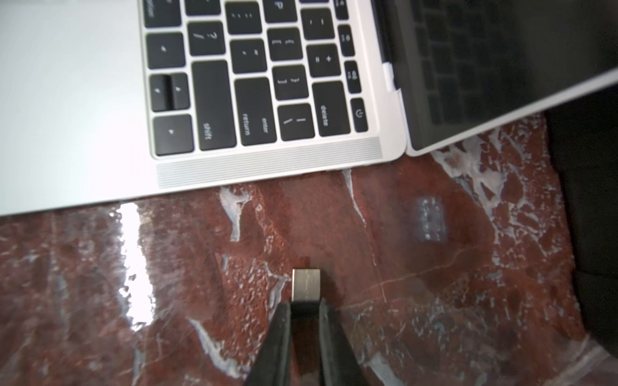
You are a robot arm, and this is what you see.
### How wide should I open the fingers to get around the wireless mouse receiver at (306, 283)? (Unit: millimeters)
13 mm

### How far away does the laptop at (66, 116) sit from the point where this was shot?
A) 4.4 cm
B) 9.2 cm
B)

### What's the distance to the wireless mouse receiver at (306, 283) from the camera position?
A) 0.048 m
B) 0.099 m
B)

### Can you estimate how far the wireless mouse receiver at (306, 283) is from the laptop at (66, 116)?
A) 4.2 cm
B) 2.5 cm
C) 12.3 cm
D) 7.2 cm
C)

